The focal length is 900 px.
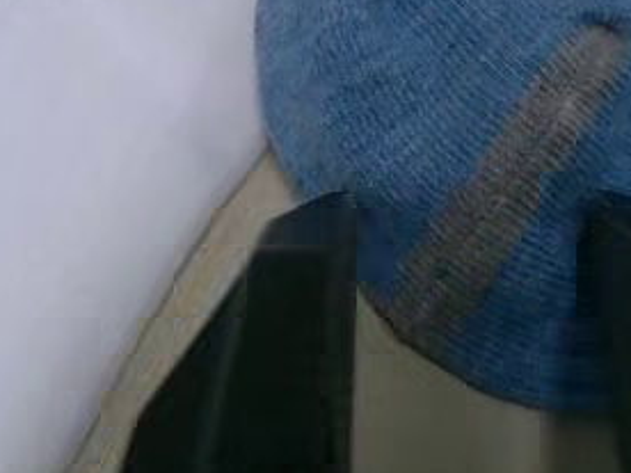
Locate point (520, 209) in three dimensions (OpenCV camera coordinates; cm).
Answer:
(2.1, -0.3, 9.1)

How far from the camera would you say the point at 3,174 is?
4.30 inches

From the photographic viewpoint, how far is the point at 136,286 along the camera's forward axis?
0.343ft

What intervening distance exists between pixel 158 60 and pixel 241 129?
1.4 centimetres

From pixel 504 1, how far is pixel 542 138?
0.052 ft

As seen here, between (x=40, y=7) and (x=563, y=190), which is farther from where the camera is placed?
(x=40, y=7)

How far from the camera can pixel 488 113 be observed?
91mm

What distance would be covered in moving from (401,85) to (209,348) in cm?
3.7

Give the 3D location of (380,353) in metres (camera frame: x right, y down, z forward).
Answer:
(0.008, 0.013, 0.104)

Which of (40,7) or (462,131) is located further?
(40,7)

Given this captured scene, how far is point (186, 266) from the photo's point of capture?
0.109 meters

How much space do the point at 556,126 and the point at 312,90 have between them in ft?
0.091

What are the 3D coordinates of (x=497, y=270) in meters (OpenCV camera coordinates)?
(0.019, 0.003, 0.093)

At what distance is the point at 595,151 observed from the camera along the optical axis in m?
0.091

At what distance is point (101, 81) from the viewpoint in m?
0.115

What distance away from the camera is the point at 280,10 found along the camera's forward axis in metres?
0.107

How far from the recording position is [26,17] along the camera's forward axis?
122 millimetres

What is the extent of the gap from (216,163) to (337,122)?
2.0cm

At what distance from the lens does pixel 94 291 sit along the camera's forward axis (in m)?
0.103

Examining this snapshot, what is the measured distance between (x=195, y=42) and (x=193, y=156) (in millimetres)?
17
